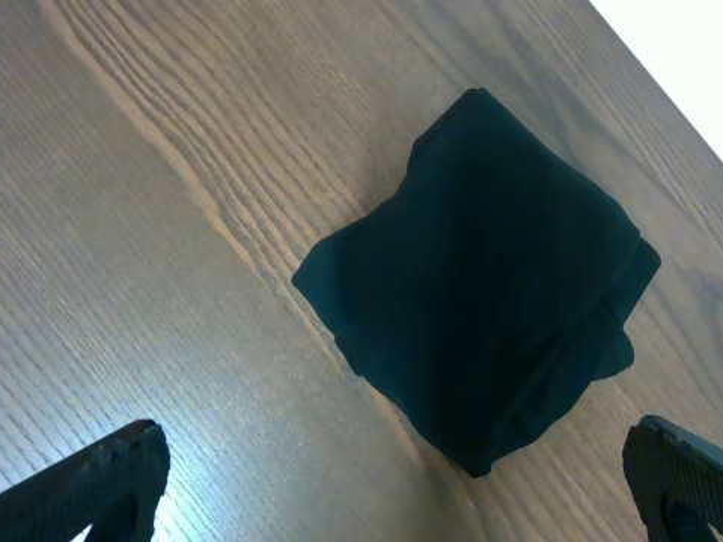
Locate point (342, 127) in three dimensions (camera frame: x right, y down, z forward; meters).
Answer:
(-0.012, -0.098, 0.335)

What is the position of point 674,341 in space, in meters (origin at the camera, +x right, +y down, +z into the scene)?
(0.234, 0.052, 0.346)

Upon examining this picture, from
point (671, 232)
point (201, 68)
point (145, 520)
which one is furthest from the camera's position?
point (671, 232)

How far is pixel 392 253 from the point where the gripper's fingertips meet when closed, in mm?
183

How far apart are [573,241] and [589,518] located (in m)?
0.184

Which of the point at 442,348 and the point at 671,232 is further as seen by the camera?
the point at 671,232

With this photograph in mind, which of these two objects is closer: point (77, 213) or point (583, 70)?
point (77, 213)

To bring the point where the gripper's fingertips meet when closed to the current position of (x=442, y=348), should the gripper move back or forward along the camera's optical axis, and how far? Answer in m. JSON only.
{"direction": "forward", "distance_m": 0.178}

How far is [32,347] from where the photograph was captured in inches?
10.97

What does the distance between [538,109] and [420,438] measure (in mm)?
257

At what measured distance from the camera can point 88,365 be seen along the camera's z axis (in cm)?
28.1

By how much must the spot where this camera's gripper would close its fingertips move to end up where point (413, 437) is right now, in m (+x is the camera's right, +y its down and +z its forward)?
(0.026, 0.069, 0.207)

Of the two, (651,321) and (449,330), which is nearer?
(449,330)

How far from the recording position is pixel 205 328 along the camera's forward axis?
0.295m

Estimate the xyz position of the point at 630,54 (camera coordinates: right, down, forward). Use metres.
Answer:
(0.225, -0.181, 0.391)

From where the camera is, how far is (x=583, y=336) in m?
0.289

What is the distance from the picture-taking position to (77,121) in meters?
0.307

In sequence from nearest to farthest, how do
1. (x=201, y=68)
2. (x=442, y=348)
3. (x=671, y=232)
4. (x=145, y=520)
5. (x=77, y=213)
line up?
(x=145, y=520), (x=442, y=348), (x=77, y=213), (x=201, y=68), (x=671, y=232)

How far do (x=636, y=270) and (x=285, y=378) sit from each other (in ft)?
0.819

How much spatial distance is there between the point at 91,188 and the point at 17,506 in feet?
0.900

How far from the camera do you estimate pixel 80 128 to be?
0.306m

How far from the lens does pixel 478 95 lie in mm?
311

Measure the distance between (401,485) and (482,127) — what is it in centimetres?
22.6

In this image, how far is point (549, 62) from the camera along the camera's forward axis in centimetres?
37.6

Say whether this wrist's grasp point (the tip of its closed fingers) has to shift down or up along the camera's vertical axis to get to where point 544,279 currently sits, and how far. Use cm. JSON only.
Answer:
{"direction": "up", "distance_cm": 2.9}

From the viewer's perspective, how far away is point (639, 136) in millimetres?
377

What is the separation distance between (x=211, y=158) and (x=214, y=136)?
0.016 meters
